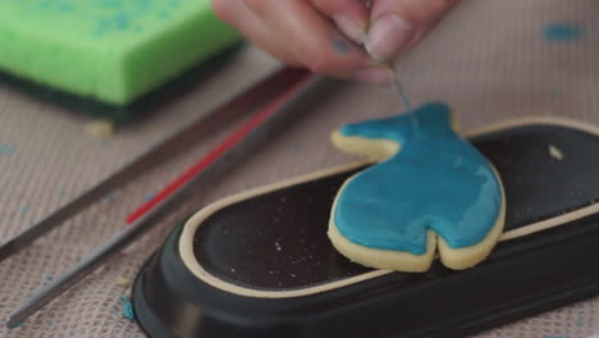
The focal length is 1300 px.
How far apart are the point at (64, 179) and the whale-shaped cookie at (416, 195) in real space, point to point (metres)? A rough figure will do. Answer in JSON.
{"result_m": 0.14}
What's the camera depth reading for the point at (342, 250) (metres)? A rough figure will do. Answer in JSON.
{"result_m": 0.37}
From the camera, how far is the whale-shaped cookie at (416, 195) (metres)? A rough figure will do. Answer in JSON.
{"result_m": 0.38}
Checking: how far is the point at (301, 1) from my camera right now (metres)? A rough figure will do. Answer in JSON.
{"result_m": 0.41}
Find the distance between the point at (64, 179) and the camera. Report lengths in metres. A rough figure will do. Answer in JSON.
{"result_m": 0.45}
